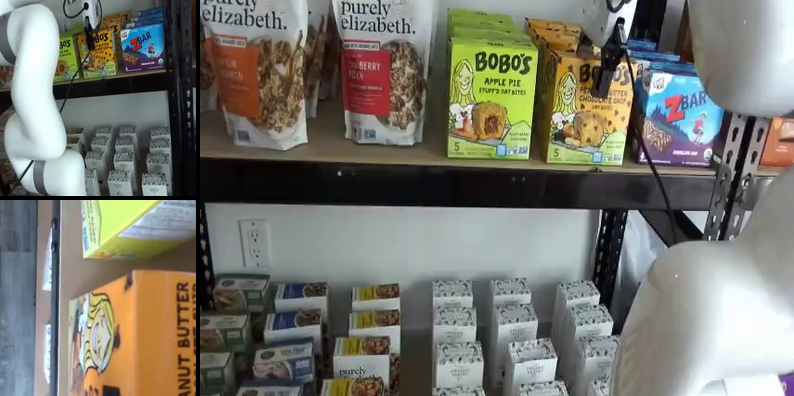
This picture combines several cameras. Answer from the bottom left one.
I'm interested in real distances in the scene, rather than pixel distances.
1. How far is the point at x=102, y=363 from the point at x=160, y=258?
0.149 metres
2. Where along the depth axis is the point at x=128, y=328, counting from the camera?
0.120 metres
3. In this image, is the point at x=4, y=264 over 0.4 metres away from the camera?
Yes
